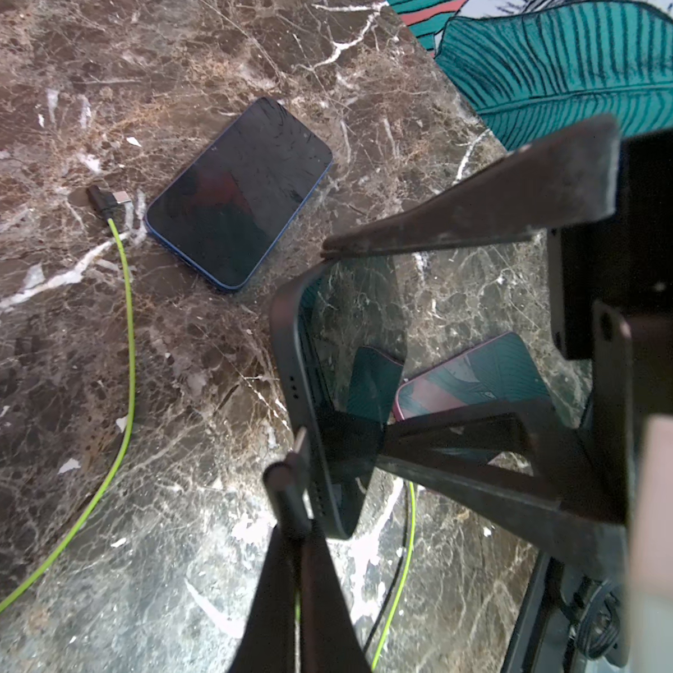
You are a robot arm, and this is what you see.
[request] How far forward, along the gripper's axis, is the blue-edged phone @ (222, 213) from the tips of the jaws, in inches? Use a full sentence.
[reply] Along where the gripper points, the separation between its tips and the blue-edged phone @ (222, 213) is 7.2 inches.
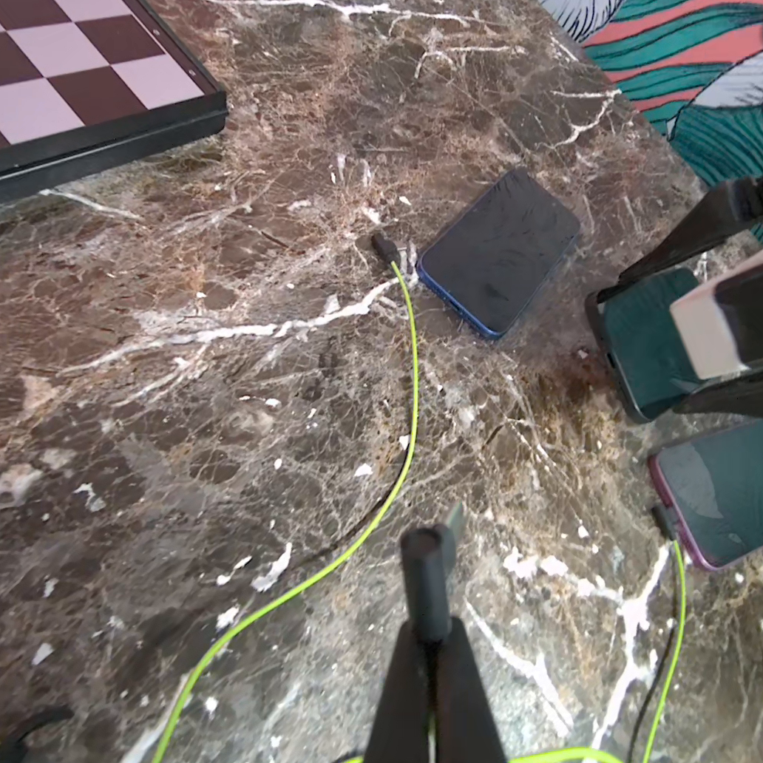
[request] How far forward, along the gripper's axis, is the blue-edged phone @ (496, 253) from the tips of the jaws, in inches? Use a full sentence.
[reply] Along where the gripper points, the separation between its tips and the blue-edged phone @ (496, 253) is 10.8 inches.
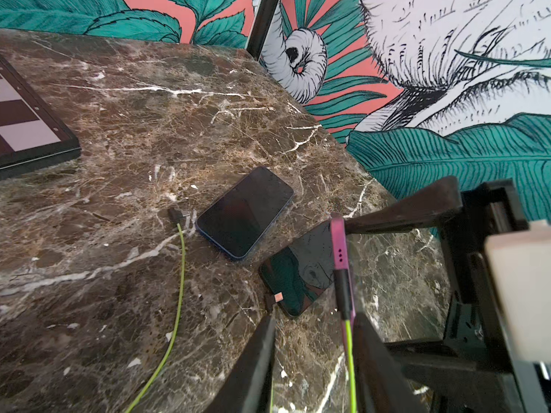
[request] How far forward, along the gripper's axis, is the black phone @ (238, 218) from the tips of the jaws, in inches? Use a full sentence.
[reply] Along where the gripper points, the separation between its tips and the black phone @ (238, 218) is 8.0 inches.
